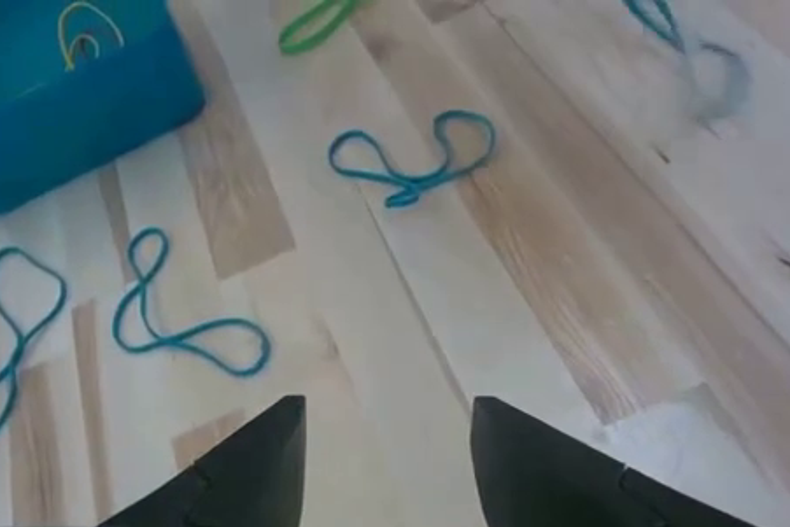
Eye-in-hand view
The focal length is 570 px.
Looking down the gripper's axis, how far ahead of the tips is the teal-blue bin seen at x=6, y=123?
The approach-axis offset between the TCP and the teal-blue bin seen at x=6, y=123 is 0.246 m.

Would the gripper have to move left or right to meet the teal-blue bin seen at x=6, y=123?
To center on the teal-blue bin seen at x=6, y=123, the arm must translate left.

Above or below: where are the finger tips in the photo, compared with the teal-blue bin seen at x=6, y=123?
In the photo, the finger tips are below the teal-blue bin seen at x=6, y=123.

